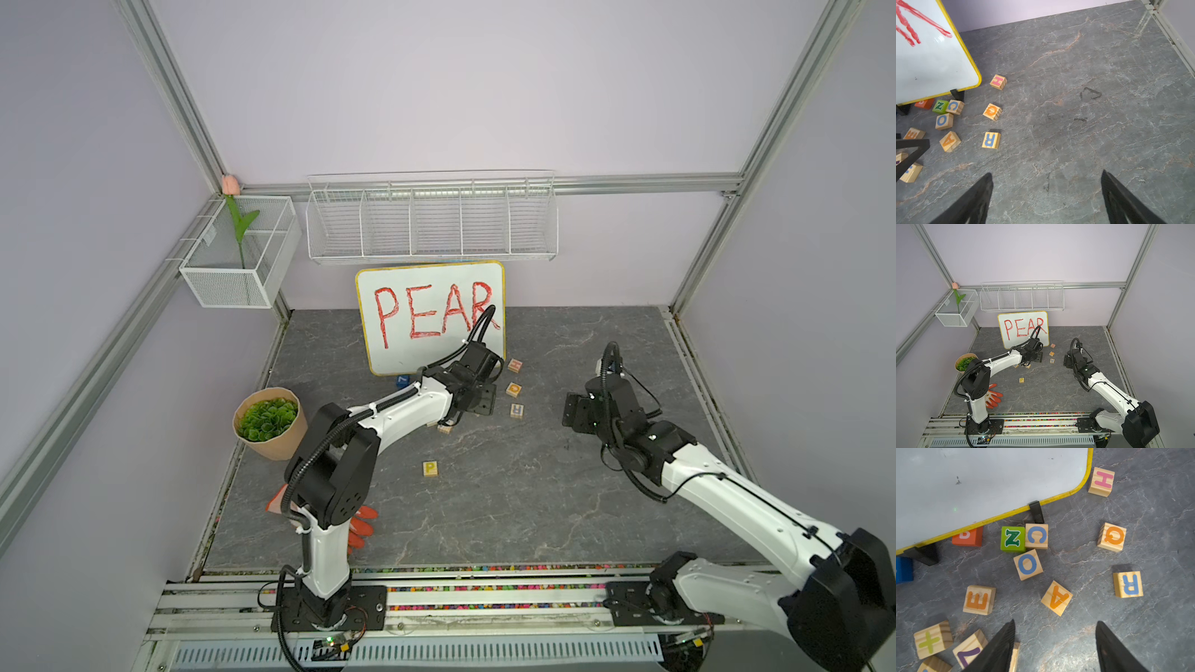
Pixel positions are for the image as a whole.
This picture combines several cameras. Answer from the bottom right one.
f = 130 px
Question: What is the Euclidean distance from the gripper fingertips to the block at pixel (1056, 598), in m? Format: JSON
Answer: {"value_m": 0.061}

